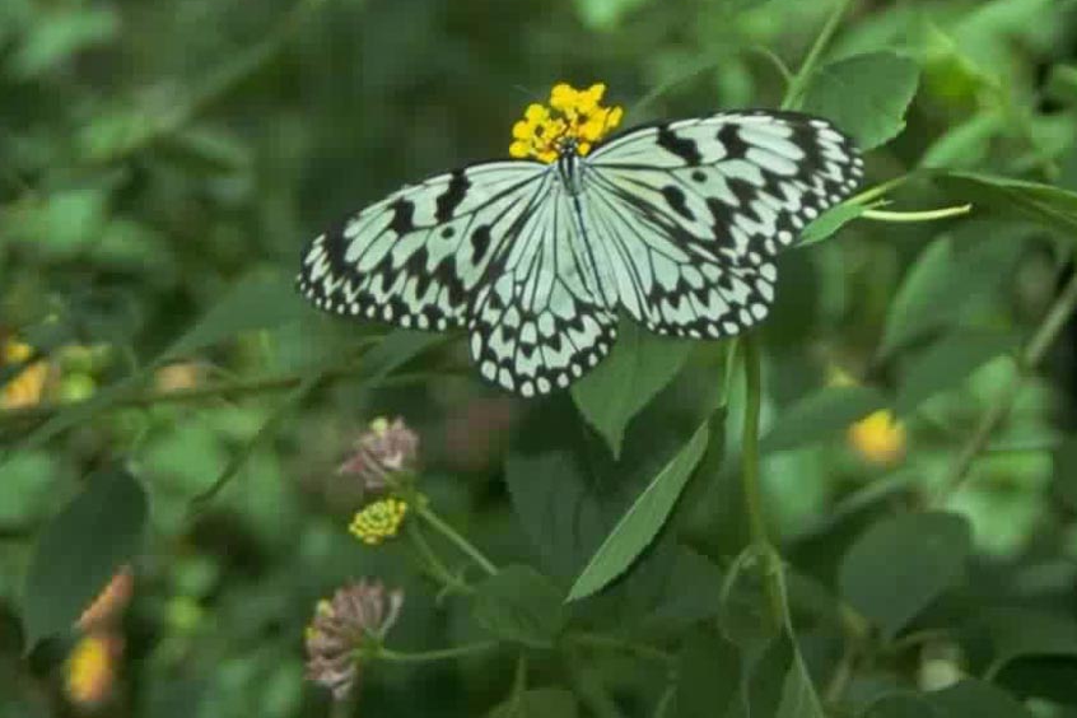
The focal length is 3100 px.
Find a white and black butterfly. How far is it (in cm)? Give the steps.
Location: (588, 239)
Opposite edges: (315, 302), (858, 181)
Size in pixels = √((858 - 315)² + (302 - 181)²) = 556 px
Actual size ≈ 11.3 cm
Distance from the camera = focal length · actual size / size in pixels = 3100 · 11.3 / 556 = 63.0 cm
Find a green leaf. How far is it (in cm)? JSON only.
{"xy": [1057, 211], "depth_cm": 58.8}
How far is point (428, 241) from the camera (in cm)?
64.4
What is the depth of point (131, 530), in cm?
71.8
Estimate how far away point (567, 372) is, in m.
0.619
